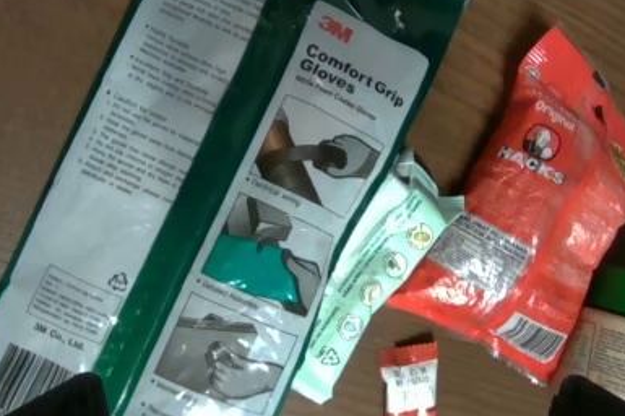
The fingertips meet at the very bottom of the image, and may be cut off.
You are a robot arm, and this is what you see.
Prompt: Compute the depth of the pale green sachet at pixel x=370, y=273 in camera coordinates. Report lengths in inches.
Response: Approximately 10 in.

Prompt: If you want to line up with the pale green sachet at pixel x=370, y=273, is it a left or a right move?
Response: Right.

